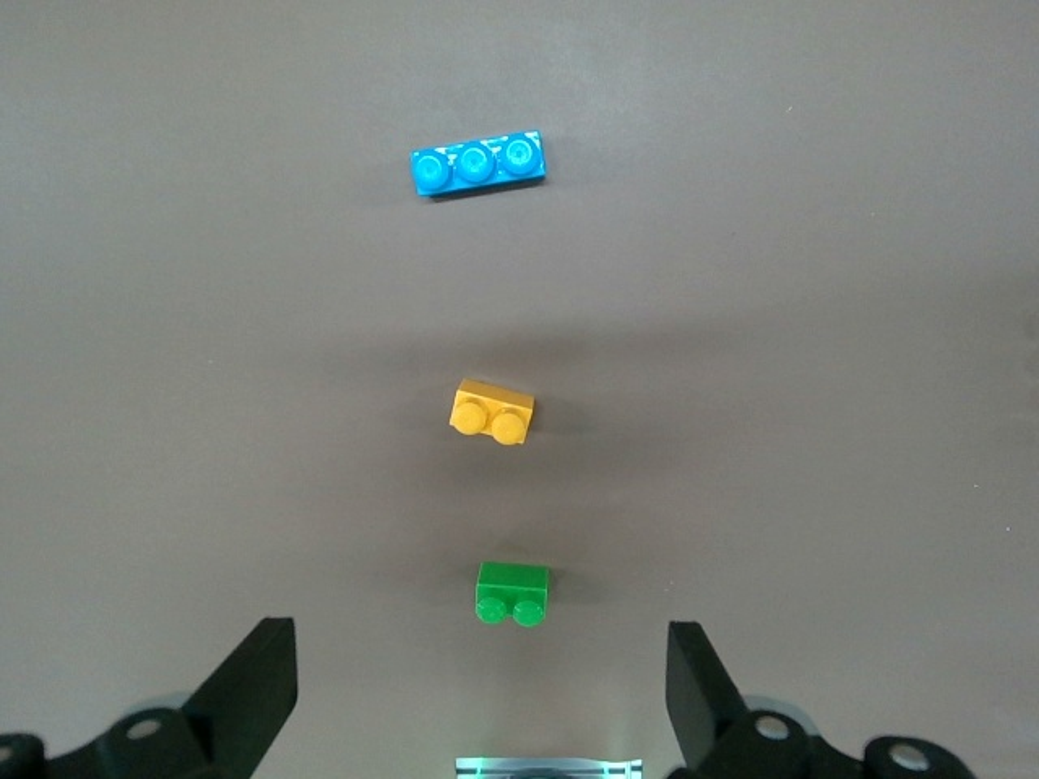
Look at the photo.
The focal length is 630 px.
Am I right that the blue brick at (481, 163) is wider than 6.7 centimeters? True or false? False.
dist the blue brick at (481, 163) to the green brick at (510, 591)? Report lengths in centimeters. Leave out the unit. 35.4
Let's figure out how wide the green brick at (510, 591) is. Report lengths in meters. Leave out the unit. 0.061
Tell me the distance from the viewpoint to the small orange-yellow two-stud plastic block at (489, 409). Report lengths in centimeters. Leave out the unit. 50.0
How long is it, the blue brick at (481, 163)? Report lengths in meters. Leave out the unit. 0.090
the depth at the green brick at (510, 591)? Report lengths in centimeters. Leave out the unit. 55.2
